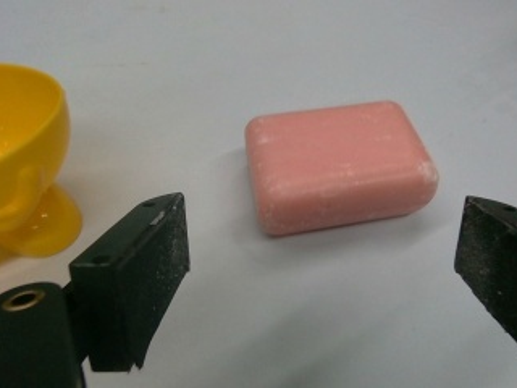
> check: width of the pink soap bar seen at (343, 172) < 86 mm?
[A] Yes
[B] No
A
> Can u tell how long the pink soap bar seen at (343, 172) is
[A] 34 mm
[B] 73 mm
B
